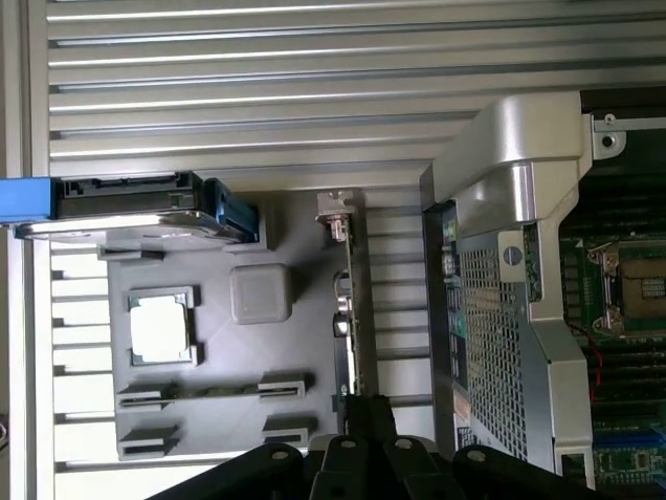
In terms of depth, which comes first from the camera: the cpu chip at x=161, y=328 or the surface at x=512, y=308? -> The surface at x=512, y=308.
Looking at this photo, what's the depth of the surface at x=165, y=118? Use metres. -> Approx. 0.356m.
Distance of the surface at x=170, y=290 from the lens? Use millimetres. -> Approx. 331mm.
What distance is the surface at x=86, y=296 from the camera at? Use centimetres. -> Approx. 34.7cm.
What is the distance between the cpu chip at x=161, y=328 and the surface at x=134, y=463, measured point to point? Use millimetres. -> Approx. 124mm.
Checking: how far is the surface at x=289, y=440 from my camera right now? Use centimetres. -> Approx. 31.6cm.
